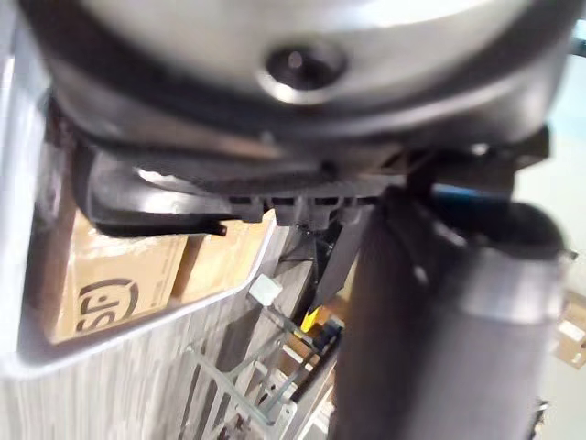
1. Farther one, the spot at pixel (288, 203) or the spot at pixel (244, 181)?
the spot at pixel (288, 203)
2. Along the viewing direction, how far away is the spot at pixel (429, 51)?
4.1 cm
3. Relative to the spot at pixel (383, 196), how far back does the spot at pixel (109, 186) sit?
18.9 cm
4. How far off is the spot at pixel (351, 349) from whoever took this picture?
6.8 cm
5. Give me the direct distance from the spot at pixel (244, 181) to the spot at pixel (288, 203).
4.1 cm
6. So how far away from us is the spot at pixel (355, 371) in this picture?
6.5 cm
